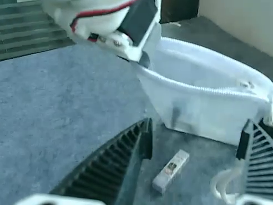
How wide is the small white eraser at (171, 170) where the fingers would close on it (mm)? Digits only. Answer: 17
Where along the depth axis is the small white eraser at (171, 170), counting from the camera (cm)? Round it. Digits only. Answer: 30
